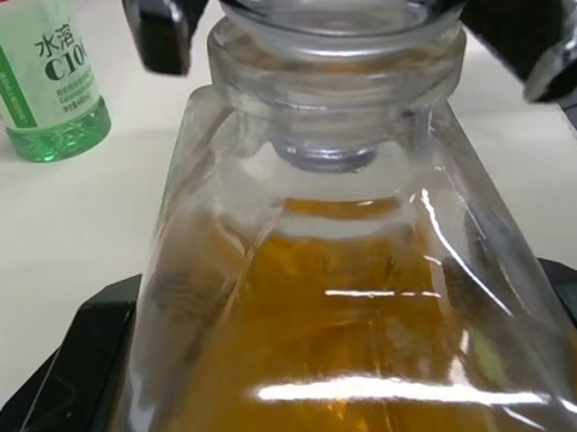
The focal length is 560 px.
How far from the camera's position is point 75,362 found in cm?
6.6

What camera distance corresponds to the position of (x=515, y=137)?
0.288m

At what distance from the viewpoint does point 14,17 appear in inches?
11.35

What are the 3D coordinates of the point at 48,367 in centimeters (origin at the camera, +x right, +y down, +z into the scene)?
(-2.9, 1.8, 6.5)

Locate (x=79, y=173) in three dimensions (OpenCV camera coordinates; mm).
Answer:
(-122, -25, 320)

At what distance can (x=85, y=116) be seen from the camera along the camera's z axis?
0.333m

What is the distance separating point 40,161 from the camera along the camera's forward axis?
0.335 metres

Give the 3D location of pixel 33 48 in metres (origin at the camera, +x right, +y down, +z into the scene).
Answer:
(-0.140, -0.091, 0.299)

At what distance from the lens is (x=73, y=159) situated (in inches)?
13.12

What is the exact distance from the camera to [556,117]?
0.298m

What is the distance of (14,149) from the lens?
353 millimetres

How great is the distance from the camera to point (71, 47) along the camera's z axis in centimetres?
31.7
